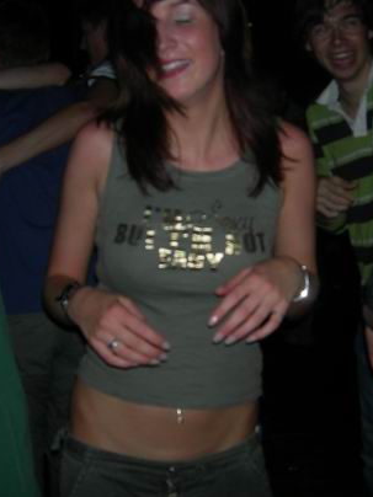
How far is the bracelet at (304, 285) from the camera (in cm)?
117.0
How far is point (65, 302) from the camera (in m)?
1.163
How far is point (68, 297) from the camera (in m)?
1.163
